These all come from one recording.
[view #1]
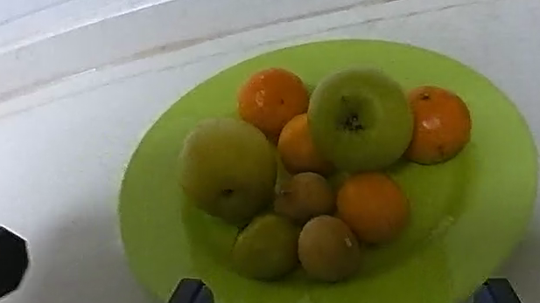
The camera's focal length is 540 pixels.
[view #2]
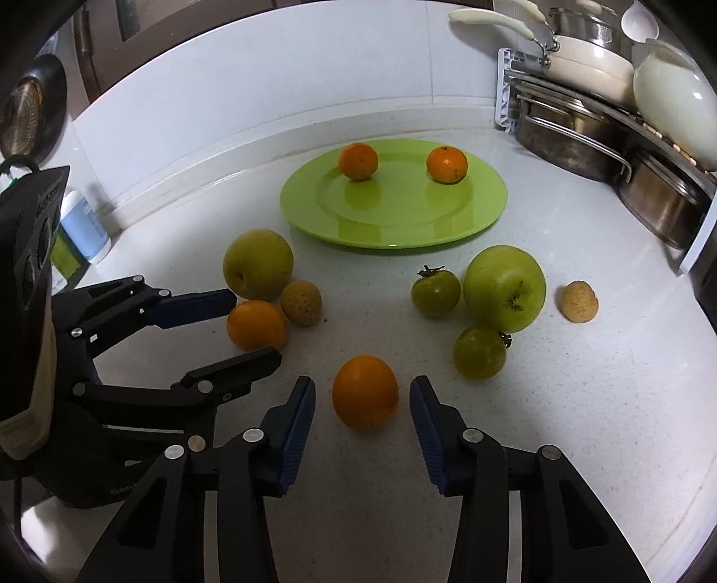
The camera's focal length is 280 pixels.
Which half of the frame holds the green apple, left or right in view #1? right
